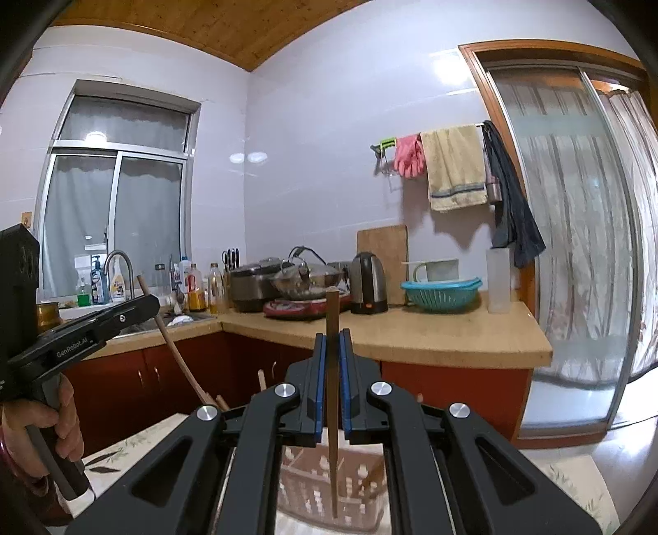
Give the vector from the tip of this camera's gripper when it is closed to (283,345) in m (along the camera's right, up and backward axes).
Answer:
(-0.157, -0.182, -0.659)

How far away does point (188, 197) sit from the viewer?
1.449 m

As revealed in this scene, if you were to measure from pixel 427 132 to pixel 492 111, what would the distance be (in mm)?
347

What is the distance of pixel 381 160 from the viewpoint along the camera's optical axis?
44.49 inches

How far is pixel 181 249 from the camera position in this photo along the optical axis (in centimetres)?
150.2

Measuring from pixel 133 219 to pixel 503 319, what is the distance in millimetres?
1975

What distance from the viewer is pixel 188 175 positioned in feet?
4.805

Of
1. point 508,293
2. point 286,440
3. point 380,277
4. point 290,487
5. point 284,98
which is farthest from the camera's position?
point 284,98

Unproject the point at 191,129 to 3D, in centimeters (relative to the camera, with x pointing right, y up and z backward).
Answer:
(-107.1, 113.5, -146.1)

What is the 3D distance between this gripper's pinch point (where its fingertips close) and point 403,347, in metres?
0.455

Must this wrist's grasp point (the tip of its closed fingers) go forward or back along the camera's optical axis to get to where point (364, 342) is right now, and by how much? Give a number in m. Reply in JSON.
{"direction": "forward", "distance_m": 0.478}

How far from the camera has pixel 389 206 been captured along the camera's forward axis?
1.132 meters

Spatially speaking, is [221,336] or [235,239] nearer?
[221,336]

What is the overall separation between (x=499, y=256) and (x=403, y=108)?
34.22 inches

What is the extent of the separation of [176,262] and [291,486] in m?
1.628

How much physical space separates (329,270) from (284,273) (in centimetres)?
18.1

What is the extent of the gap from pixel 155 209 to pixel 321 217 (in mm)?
1160

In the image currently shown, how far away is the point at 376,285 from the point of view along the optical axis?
36.06 inches

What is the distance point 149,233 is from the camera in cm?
134.8

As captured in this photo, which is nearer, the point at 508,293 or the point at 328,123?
the point at 508,293

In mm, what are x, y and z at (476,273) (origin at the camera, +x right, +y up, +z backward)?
(600, 17, -927)

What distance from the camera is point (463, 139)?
0.815 meters

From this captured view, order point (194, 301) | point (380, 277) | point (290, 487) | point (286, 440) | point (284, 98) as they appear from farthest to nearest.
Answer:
1. point (284, 98)
2. point (194, 301)
3. point (380, 277)
4. point (290, 487)
5. point (286, 440)

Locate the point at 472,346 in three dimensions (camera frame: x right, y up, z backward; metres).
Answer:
(0.302, -0.147, -0.465)

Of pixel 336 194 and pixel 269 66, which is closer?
pixel 336 194

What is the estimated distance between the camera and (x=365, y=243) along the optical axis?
3.894 ft

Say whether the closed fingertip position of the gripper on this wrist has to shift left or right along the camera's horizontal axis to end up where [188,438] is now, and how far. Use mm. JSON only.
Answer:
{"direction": "left", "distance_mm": 40}
